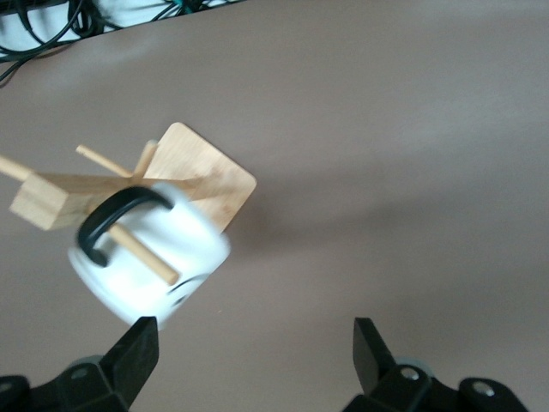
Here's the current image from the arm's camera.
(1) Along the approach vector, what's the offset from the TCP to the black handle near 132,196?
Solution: 5.3 centimeters.
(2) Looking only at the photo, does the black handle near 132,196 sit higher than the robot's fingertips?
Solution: Yes.
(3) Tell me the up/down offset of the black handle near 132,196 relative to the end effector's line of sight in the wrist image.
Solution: 6.6 centimeters up.
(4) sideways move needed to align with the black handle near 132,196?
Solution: 8.2 centimeters left.
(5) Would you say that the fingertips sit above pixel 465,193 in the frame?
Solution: No.
